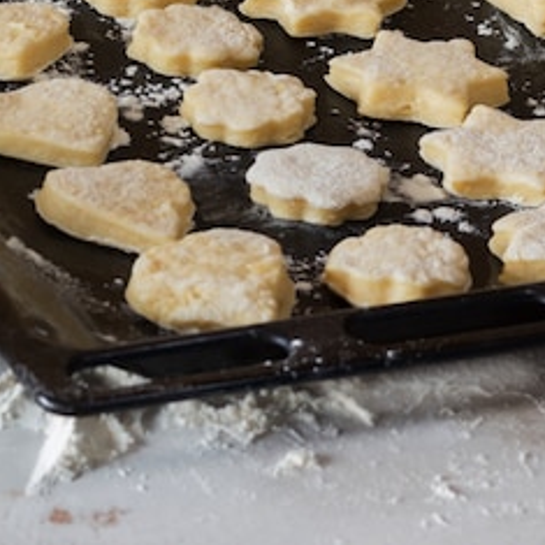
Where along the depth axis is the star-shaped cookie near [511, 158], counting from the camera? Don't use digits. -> one hundred twenty-six centimetres
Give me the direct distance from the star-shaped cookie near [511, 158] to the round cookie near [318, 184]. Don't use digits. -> eight centimetres
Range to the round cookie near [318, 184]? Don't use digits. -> one hundred twenty-four centimetres
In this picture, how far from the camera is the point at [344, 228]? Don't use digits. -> one hundred twenty-four centimetres
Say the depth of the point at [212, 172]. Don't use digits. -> one hundred twenty-seven centimetres
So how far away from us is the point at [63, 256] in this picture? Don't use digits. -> one hundred twenty-two centimetres
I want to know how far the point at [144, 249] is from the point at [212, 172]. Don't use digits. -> seven centimetres
